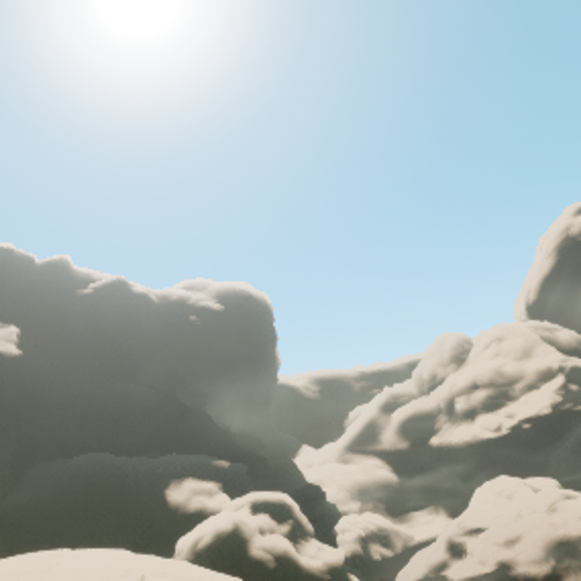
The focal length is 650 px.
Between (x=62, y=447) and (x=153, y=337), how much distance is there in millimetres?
16474

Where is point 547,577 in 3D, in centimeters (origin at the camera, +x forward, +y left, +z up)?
(3693, -1534, -1727)

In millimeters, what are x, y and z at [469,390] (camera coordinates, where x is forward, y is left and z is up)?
(72531, -20622, -11726)

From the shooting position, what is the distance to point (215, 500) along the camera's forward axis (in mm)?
39057

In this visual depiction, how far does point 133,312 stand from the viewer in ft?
210

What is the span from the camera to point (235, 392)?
61.8m

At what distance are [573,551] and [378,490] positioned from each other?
35.6 m

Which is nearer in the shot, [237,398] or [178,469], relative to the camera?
[178,469]

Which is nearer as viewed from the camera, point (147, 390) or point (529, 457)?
point (147, 390)

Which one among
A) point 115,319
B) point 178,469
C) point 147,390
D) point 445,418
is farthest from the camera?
point 445,418

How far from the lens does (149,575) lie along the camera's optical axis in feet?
69.0

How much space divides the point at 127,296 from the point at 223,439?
726 inches

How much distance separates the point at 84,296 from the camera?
63945mm

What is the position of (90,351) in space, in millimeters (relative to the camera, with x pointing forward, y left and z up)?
(59032, 17386, -5711)

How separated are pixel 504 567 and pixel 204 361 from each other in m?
31.6

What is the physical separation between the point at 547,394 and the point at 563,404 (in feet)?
7.68

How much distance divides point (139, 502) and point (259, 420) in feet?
71.4

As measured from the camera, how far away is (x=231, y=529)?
102ft

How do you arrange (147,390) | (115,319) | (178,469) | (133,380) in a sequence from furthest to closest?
1. (115,319)
2. (133,380)
3. (147,390)
4. (178,469)

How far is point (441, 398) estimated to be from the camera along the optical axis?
76796 millimetres

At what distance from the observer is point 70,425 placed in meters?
50.7

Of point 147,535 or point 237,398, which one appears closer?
point 147,535

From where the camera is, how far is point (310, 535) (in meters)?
36.4
